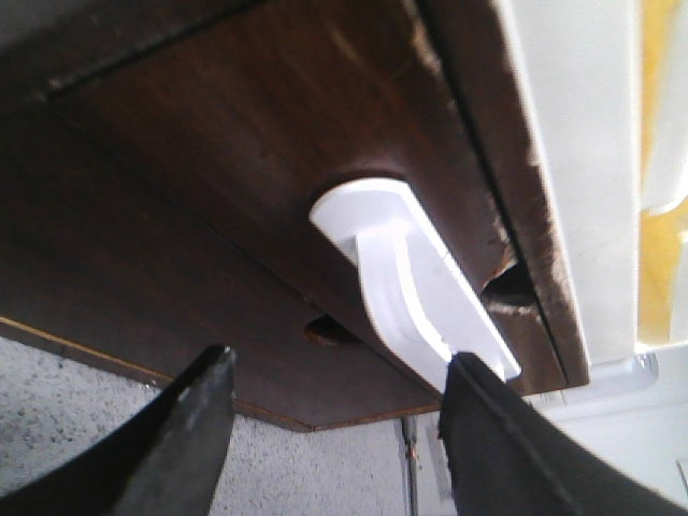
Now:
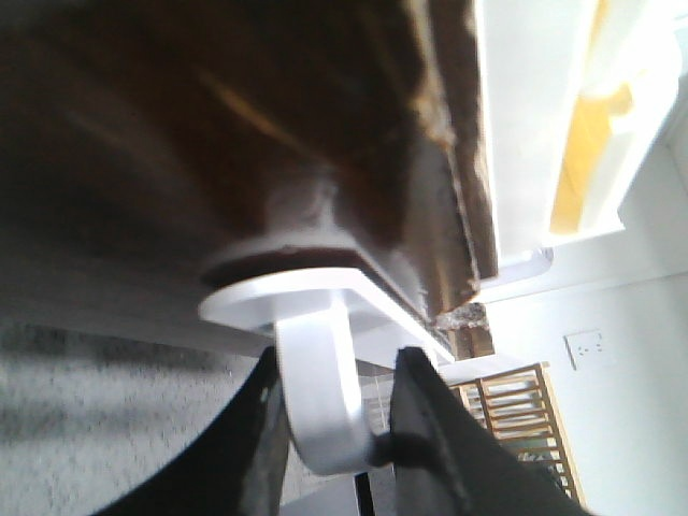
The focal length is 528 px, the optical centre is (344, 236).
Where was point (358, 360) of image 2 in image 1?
hidden
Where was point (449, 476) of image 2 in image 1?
on the gripper
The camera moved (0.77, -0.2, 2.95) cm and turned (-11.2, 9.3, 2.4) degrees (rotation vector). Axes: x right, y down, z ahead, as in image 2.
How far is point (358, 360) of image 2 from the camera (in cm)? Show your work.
Same point in image 1: hidden, so can't triangulate
Depth ≈ 15.8 cm
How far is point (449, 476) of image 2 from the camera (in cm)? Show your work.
Same point in image 1: it moves with the camera, so can't triangulate
Depth ≈ 7.1 cm
